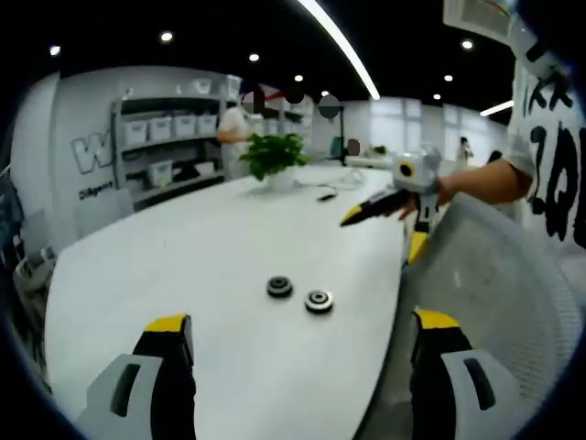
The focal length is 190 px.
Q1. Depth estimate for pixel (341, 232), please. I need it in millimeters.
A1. approximately 525 mm

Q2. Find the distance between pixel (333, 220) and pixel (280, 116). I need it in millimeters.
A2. approximately 3648 mm

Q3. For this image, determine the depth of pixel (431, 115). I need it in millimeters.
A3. approximately 3620 mm

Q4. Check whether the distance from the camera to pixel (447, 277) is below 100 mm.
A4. no

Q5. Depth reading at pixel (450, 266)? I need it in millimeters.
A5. approximately 230 mm

